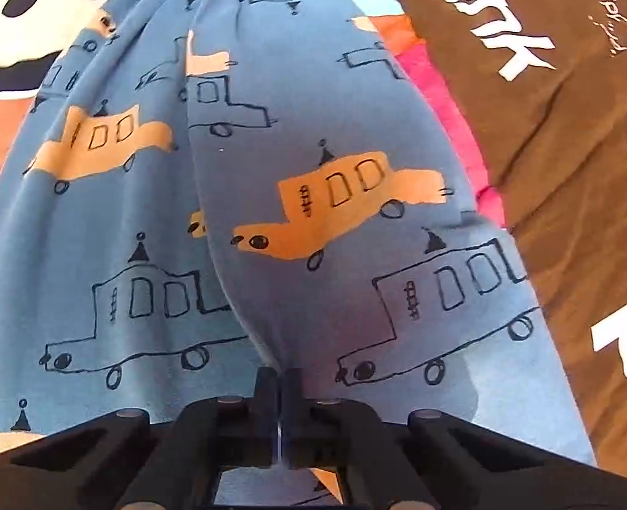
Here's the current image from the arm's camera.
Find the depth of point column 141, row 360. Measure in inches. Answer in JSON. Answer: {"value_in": 6.6}
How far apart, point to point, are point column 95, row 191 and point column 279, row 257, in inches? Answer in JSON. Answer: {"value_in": 3.8}
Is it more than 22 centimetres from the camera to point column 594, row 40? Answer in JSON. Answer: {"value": true}
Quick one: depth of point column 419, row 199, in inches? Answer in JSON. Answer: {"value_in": 7.8}
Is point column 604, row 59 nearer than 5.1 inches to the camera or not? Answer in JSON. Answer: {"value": false}
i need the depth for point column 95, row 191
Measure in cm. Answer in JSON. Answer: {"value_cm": 20.2}
